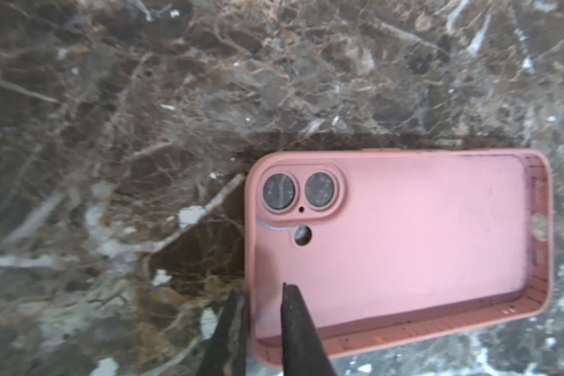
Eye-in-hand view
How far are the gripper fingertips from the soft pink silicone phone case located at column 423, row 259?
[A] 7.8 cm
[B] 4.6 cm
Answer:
A
